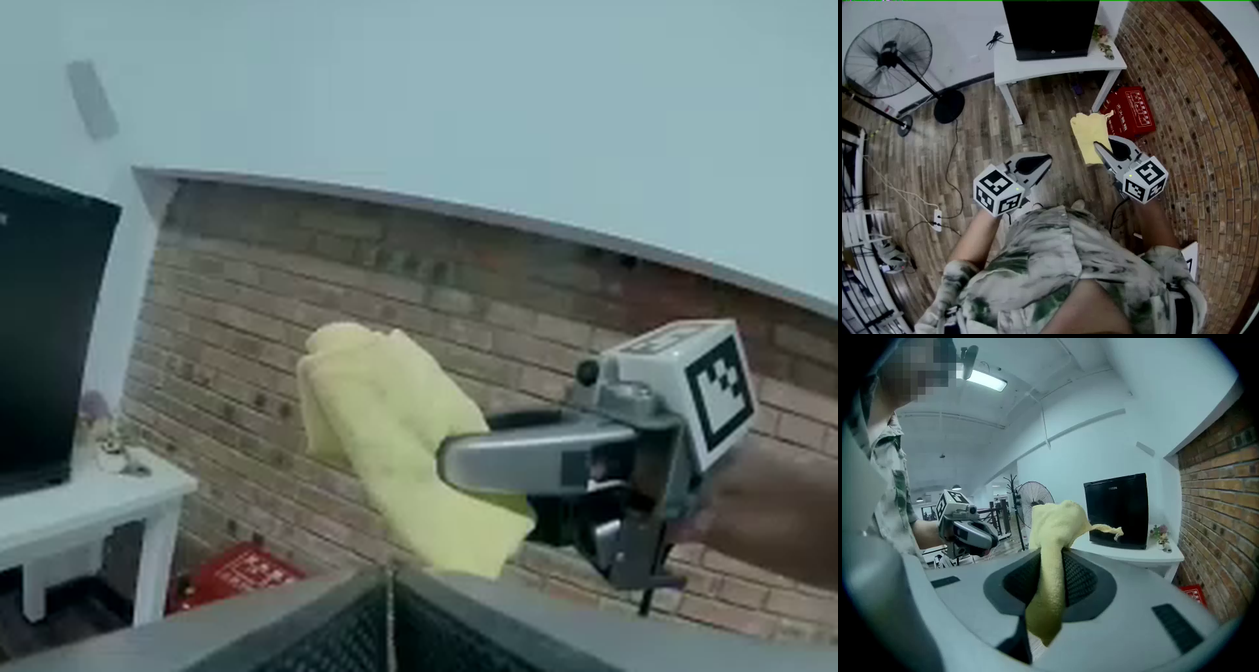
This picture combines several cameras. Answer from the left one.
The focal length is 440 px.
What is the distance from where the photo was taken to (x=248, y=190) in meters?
1.11

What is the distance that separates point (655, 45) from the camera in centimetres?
74.1

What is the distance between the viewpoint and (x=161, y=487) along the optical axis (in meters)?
0.75

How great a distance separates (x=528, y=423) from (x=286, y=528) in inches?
36.99

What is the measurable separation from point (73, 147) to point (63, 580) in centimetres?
134.9

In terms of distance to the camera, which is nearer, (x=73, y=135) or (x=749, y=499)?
(x=749, y=499)

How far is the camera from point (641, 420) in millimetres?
221

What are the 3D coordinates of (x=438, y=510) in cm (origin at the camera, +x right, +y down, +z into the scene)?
(1.0, 8.6, 20.7)

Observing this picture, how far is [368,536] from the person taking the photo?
3.150ft

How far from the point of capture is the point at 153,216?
1158mm

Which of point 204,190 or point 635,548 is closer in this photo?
point 635,548

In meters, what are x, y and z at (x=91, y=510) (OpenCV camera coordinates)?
(-0.536, 0.288, 0.584)

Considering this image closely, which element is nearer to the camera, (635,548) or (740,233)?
(635,548)

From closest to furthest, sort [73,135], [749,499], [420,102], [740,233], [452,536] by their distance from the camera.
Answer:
[452,536]
[749,499]
[740,233]
[420,102]
[73,135]

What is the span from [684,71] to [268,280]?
104.0 cm

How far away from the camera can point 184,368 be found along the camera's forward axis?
1122 millimetres

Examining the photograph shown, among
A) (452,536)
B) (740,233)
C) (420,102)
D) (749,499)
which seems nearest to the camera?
(452,536)

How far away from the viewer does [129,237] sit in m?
1.10

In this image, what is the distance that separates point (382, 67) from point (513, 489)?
94.2 centimetres

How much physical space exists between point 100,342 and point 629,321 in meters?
1.37

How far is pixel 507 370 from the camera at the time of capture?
0.92m

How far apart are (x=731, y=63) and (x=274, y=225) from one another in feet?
3.60

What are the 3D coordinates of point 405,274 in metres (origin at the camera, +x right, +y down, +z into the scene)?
(-0.029, -0.138, 0.987)
